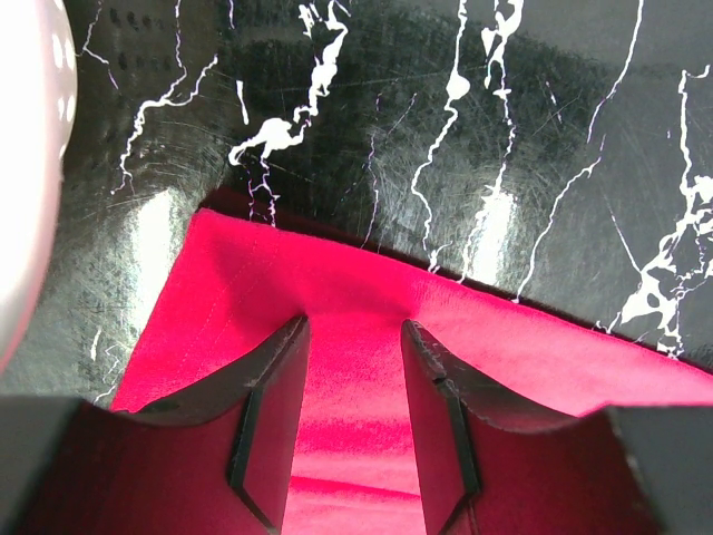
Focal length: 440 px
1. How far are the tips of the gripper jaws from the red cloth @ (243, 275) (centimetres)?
around 4.1 cm
